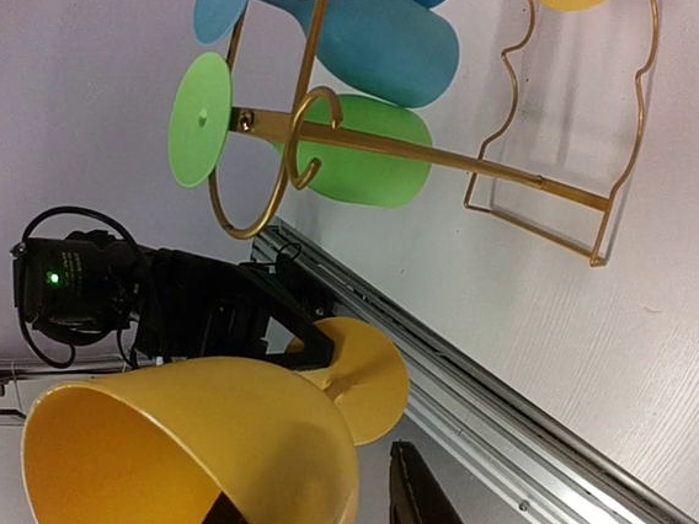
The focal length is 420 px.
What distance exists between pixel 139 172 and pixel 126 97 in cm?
14.1

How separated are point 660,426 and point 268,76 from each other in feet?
2.686

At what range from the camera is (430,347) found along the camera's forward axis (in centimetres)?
54.7

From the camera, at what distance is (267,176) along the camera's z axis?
844mm

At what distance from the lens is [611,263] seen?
0.345 m

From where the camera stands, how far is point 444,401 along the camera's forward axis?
495mm

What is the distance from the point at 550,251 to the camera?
0.399 meters

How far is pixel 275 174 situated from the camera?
33.48 inches

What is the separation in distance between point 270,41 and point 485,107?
1.584 ft

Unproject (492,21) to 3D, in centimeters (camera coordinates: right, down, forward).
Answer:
(17.4, -28.7, 43.2)

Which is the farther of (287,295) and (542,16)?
(542,16)

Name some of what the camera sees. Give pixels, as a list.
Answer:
- green glass (356, 170)
- blue glass (380, 41)

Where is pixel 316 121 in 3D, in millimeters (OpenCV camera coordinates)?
(-20, -88, 255)

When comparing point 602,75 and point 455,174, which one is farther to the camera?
point 455,174

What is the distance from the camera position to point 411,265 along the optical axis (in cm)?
56.3

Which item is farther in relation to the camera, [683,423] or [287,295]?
[683,423]

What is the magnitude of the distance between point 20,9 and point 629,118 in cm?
85.6

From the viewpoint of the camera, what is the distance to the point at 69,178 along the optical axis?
0.623 metres
